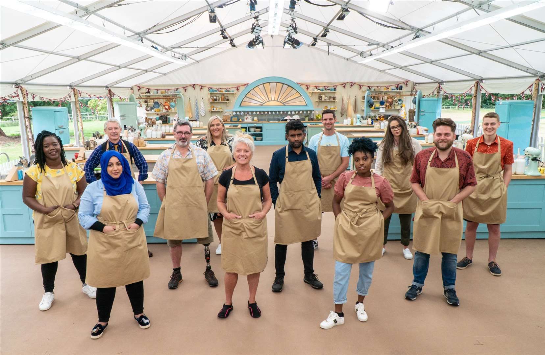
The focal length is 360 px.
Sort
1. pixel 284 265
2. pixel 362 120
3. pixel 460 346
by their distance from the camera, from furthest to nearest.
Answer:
pixel 362 120 > pixel 284 265 > pixel 460 346

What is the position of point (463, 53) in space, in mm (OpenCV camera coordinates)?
(4595, -2980, 8547)

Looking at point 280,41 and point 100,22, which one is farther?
point 280,41

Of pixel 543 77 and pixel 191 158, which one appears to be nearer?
pixel 191 158

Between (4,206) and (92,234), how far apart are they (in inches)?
106

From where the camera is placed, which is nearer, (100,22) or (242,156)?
(242,156)

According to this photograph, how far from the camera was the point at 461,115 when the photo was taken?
21719 millimetres

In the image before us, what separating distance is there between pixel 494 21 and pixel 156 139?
7.04 metres

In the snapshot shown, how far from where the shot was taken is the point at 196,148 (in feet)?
10.6

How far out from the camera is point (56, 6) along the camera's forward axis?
546 cm

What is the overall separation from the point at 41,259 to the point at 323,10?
26.9ft

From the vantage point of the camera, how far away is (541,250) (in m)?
4.05

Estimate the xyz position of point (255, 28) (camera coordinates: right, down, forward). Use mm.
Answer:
(-431, -3837, 9141)

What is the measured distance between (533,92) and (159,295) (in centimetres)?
901

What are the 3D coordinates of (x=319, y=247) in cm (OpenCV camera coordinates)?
(56, 84, 427)

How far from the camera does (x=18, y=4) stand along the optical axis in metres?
3.87

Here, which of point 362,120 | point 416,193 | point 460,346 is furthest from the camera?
point 362,120

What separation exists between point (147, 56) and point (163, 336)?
947cm

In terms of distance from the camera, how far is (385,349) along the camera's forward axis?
243cm

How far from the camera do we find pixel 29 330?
2680 mm

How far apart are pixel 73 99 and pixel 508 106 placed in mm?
11468

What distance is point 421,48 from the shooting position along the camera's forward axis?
30.3ft

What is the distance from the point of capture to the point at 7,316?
2.88 metres
